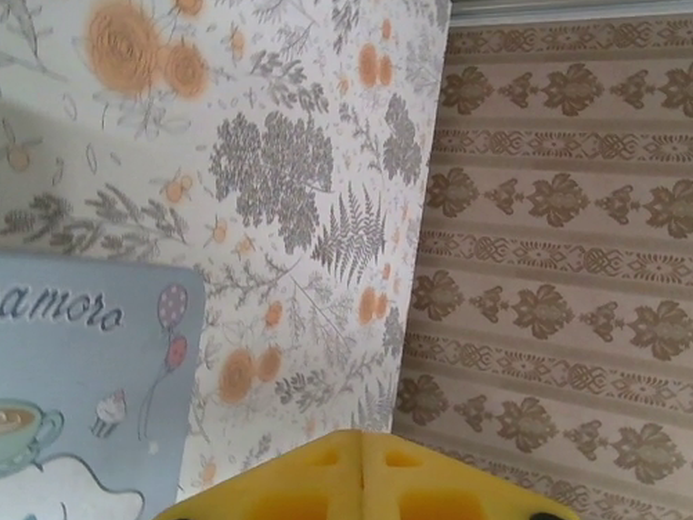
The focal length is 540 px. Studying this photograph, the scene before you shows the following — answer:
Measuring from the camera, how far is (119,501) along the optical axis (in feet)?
0.638

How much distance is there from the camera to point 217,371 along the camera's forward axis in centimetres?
35.8

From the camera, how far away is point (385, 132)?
556 millimetres

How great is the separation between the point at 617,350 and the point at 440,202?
0.942 ft

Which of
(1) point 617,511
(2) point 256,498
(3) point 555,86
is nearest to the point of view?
(2) point 256,498

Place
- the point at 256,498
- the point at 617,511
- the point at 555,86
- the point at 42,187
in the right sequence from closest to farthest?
the point at 256,498
the point at 42,187
the point at 617,511
the point at 555,86

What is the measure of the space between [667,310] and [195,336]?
57.8cm

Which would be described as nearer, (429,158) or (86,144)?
(86,144)

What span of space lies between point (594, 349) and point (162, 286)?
22.71 inches

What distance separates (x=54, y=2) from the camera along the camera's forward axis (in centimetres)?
22.7

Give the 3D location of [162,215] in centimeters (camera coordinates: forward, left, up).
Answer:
(29.8, 10.1, 2.5)

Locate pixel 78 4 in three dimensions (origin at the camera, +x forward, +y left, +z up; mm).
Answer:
(237, 119, 113)

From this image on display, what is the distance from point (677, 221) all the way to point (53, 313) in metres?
0.652

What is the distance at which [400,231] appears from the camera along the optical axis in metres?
0.627

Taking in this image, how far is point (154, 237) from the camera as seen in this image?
0.966ft

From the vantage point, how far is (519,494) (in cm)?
6.8

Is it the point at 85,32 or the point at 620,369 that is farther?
the point at 620,369

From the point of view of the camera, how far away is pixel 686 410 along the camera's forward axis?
592 mm

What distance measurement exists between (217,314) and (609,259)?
0.493 meters

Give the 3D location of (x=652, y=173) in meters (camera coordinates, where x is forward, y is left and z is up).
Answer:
(0.627, -0.361, 0.102)

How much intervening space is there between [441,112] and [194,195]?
1.679 ft

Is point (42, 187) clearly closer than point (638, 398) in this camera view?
Yes

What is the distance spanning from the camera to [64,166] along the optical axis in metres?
0.241
